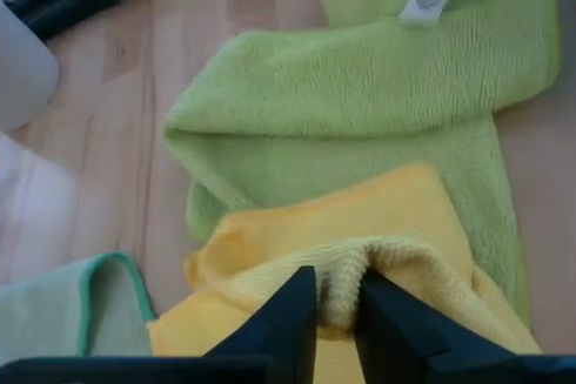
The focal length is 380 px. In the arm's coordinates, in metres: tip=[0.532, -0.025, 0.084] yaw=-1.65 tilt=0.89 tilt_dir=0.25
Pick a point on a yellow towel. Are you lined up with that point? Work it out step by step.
Yellow towel: pixel (345, 276)
Where the gripper would land, going straight down: (330, 282)
Gap right in the picture: about 0.008 m
Gap up in the picture: about -0.004 m
Picture right, in the arm's axes = (cos(yaw), sin(yaw)) = (cos(-1.65), sin(-1.65)) = (-0.079, -0.997)
Picture up, in the arm's axes = (-sin(yaw), cos(yaw)) = (0.997, -0.079)
Move = gap right * picture right + gap up * picture up = 0.008 * (-0.079, -0.997) + (-0.004) * (0.997, -0.079) = (-0.005, -0.008) m
New position = tip + move = (0.532, -0.025) + (-0.005, -0.008) = (0.527, -0.033) m
Length of the move = sqrt((-0.005)^2 + (-0.008)^2) = 0.009 m
Lined up (within 0.02 m)? 0.009 < 0.02, so yes
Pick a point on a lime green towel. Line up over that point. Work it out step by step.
Lime green towel: pixel (362, 106)
Where the gripper would land, going straight down: (330, 282)
Gap right in the picture: about 0.006 m
Gap up in the picture: about 0.115 m
Picture right, in the arm's axes = (cos(yaw), sin(yaw)) = (cos(-1.65), sin(-1.65)) = (-0.079, -0.997)
Picture up, in the arm's axes = (-sin(yaw), cos(yaw)) = (0.997, -0.079)
Move = gap right * picture right + gap up * picture up = 0.006 * (-0.079, -0.997) + 0.115 * (0.997, -0.079) = (0.114, -0.015) m
New position = tip + move = (0.532, -0.025) + (0.114, -0.015) = (0.646, -0.040) m
Length of the move = sqrt(0.114^2 + (-0.015)^2) = 0.115 m
Lined up to begin with (within 0.02 m)? 0.115 >= 0.02, so no
